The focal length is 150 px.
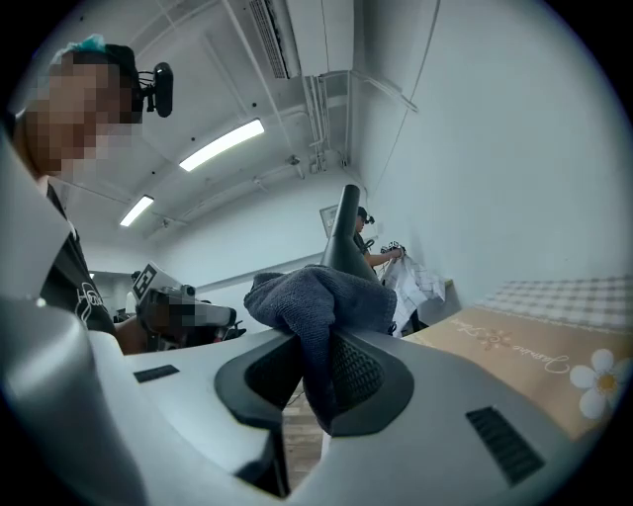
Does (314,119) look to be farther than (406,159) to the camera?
Yes

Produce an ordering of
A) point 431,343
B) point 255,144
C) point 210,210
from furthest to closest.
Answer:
1. point 210,210
2. point 255,144
3. point 431,343

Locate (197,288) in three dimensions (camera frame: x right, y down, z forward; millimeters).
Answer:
(-2826, 887, 3062)

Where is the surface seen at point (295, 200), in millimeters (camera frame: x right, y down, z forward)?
(-347, -998, 2781)

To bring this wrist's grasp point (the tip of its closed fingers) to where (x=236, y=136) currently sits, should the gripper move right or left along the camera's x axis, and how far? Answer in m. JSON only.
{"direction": "left", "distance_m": 0.902}

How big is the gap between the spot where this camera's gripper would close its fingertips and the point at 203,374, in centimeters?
7.3

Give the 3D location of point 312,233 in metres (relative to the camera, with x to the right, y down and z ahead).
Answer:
(-0.022, -0.327, 2.677)

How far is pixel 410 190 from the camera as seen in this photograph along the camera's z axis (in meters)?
1.302

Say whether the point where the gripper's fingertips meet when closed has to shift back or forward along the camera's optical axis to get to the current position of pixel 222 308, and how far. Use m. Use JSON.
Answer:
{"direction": "forward", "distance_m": 0.050}

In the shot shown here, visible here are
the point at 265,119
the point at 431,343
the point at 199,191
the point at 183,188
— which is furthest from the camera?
the point at 199,191

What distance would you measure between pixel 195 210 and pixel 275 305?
3768mm

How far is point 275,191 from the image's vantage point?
286.0cm

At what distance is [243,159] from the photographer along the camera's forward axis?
226.9 cm

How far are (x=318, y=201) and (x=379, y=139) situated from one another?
147.4 centimetres

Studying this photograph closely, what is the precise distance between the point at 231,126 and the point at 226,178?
110.5 centimetres

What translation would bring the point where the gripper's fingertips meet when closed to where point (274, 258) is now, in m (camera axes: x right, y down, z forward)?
(-0.726, 0.073, 2.662)

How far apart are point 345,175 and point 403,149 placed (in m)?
1.603

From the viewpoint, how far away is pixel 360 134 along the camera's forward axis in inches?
73.38

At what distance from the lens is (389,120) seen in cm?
112.1

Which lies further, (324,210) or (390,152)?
(324,210)

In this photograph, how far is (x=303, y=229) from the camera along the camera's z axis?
271.2 centimetres

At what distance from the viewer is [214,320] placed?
0.487 ft

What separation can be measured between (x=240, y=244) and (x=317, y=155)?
2.266 meters

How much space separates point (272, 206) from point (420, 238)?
255.2 cm

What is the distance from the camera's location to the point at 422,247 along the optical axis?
139.2 cm

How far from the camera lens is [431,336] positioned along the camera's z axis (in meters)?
0.430

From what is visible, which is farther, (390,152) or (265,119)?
(265,119)
